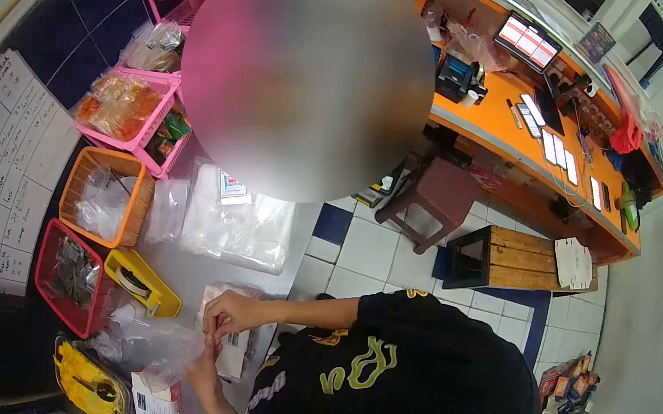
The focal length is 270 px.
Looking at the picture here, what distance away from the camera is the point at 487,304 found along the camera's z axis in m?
1.412

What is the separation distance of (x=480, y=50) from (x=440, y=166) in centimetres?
57.3

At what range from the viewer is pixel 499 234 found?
1.086 metres

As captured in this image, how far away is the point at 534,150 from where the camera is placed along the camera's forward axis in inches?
30.39

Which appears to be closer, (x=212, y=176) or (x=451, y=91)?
(x=212, y=176)

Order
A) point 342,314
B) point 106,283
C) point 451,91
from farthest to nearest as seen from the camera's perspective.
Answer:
point 451,91, point 106,283, point 342,314

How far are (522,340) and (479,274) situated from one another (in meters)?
0.929

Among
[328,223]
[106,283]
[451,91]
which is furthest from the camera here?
[328,223]

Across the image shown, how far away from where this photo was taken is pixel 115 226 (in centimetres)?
44.9

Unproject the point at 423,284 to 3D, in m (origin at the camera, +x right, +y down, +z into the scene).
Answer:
(0.525, 0.445, 1.407)

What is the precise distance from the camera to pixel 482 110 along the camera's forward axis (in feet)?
2.564

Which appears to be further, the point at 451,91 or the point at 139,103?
the point at 451,91

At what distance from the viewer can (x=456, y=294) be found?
139.8 centimetres

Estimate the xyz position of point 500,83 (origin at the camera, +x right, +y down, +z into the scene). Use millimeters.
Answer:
(710, -516, 852)

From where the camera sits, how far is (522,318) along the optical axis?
4.530ft

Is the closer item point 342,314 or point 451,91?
point 342,314

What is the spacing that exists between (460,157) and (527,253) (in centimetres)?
60.8

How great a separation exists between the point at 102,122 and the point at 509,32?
4.088 feet

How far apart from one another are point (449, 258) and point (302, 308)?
52.11 inches

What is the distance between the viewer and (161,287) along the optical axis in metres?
0.479

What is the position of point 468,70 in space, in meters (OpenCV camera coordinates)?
(0.488, -0.483, 0.757)

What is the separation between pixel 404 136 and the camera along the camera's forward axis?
1.205 meters

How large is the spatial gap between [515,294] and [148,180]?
2070 millimetres
